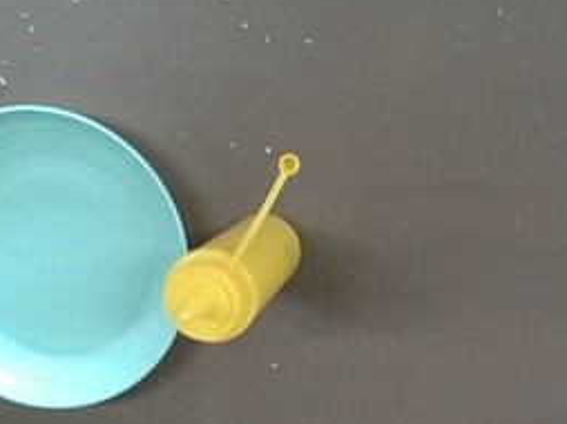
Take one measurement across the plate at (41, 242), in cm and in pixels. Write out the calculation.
True size: about 19.7 cm
Edge pixels: (20, 402), (57, 110)
Apparent size = sqrt((57 - 20)^2 + (402 - 110)^2) = 294 px
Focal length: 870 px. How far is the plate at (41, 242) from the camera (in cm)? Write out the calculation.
Depth = focal length * true size / apparent size = 870 * 19.7 / 294 = 58.3 cm
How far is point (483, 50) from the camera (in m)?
0.52
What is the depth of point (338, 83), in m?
0.53
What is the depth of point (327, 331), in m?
0.57
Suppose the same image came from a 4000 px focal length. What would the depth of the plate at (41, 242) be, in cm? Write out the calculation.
Depth = focal length * true size / apparent size = 4000 * 19.7 / 294 = 268.0 cm
